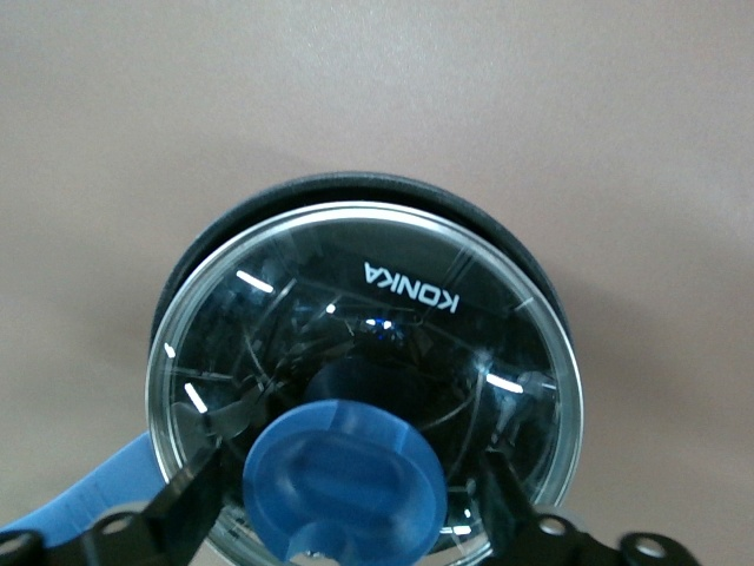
Q1. left or right of the gripper, the lid located at [381, 305]?
[A] left
[B] right
A1. [B]

Q2. in gripper frame, up/down to the lid located at [381, 305]?
[A] up 5.7 cm
[B] down 5.7 cm
A2. [A]

Q3. Tell me the distance from the viewpoint to the lid located at [381, 305].
[A] 31.5 cm
[B] 63.9 cm
[C] 15.5 cm
[D] 7.6 cm
A3. [C]

